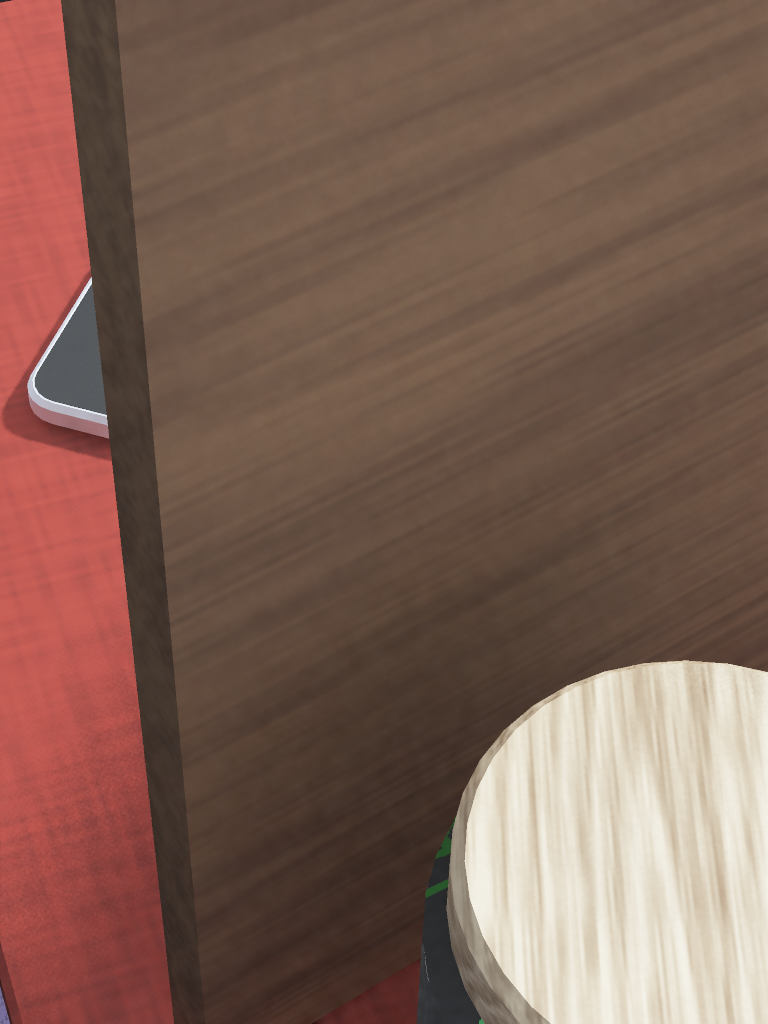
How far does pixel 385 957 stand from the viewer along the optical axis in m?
0.44

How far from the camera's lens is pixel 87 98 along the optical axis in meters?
0.26

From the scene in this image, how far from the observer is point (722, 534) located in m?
0.41

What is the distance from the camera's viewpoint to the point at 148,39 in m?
0.24

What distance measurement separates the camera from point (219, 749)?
0.35 meters

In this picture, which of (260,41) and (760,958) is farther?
(760,958)

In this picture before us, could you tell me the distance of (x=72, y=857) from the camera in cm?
47.2

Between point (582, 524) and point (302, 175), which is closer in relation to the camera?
point (302, 175)

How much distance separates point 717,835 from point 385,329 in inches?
3.39

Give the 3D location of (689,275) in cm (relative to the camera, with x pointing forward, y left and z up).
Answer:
(34.3, -4.9, 3.8)

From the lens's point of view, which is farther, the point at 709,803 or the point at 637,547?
the point at 637,547

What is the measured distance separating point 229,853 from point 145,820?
0.348 feet

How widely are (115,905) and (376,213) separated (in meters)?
0.23

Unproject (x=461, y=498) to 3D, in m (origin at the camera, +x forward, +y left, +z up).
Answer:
(0.346, -0.013, 0.002)

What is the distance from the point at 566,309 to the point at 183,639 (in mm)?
77

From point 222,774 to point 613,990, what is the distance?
0.09 meters

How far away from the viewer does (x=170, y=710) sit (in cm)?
34.1

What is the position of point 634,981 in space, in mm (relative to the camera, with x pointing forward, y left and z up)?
(288, -34, -63)

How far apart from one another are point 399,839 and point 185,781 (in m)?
0.07

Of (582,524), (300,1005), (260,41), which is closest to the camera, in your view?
(260,41)

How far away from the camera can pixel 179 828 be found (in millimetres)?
368

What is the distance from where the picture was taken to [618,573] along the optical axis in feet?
1.29

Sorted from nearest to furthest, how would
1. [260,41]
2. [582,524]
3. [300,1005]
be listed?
[260,41] → [582,524] → [300,1005]
